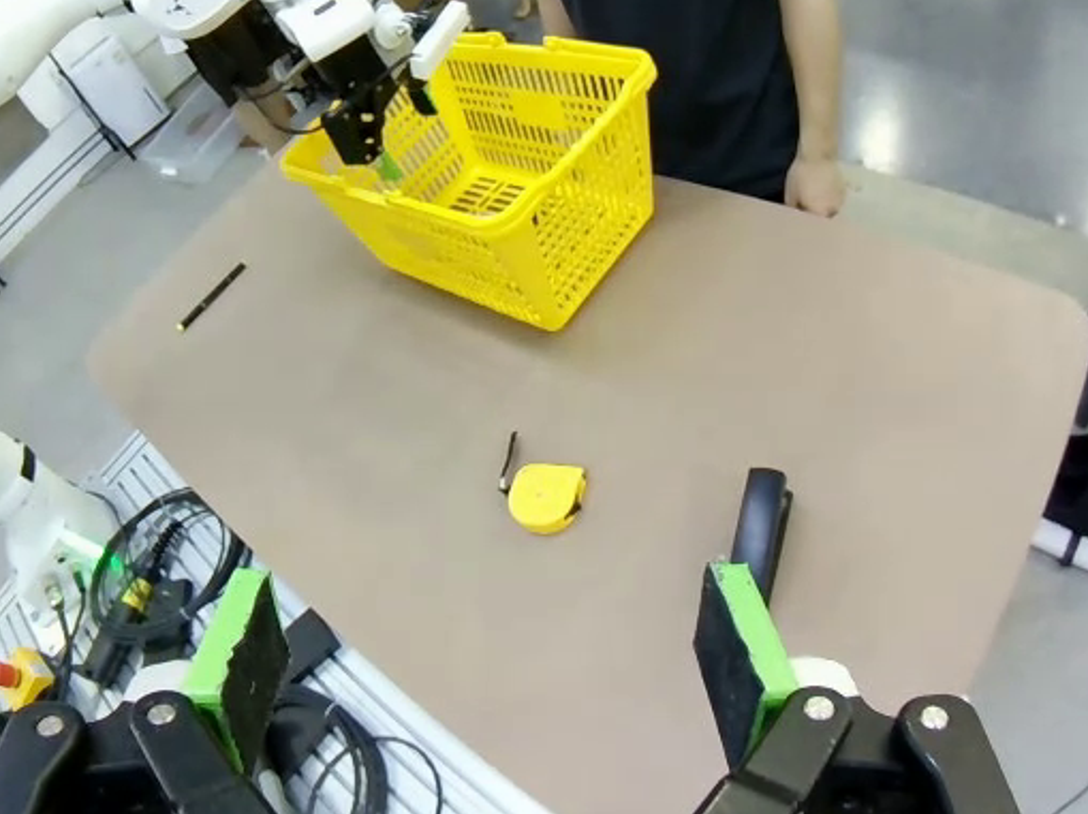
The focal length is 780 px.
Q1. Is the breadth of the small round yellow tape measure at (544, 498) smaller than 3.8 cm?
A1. Nope.

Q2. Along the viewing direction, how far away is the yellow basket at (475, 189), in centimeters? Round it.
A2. Approximately 96 cm.

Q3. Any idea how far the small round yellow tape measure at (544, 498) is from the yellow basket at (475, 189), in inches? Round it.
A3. Approximately 18 in.

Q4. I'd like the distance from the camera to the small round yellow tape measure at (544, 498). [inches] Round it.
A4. Approximately 25 in.

